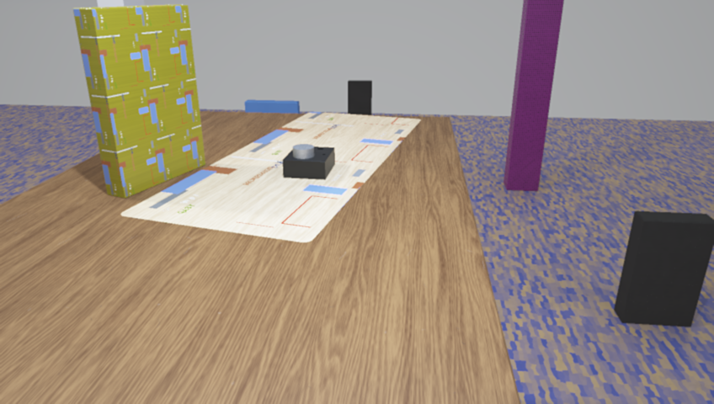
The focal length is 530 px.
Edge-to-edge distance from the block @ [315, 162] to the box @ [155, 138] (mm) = 138mm
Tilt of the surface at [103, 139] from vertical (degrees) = 0°
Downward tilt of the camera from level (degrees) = 22°
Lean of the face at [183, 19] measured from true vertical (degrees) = 0°
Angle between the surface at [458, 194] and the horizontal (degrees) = 0°
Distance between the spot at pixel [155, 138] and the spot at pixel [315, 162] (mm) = 222mm
